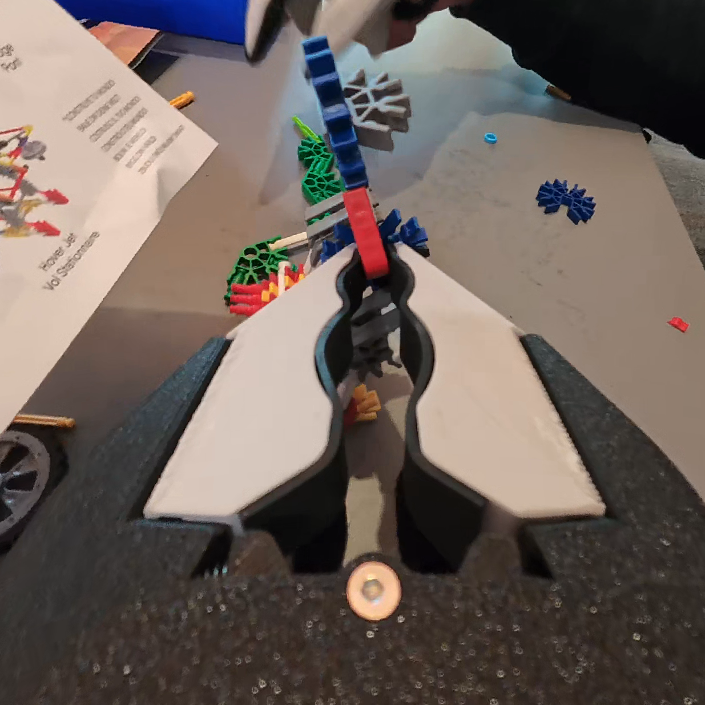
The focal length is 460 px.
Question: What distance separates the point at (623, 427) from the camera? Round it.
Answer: 3 inches

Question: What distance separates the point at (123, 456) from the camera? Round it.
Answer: 3 inches

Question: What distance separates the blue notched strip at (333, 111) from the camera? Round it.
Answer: 4 inches

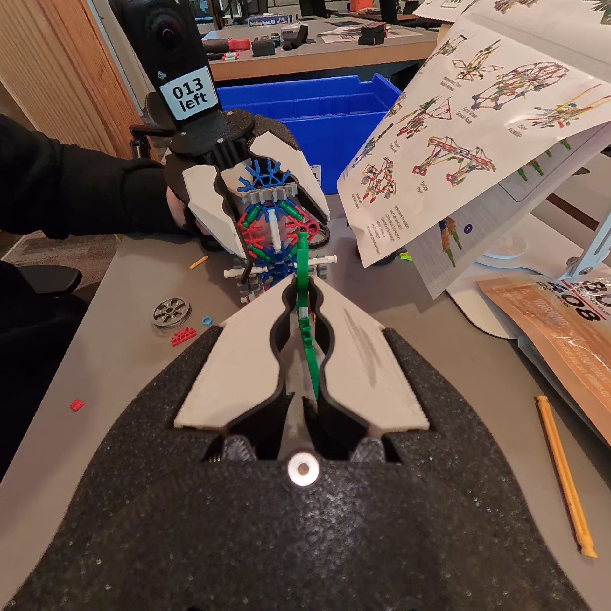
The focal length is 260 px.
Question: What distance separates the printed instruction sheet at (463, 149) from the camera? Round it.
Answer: 6 inches

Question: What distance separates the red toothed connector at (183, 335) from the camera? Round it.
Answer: 9 inches

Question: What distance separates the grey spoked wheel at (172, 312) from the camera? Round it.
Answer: 10 inches

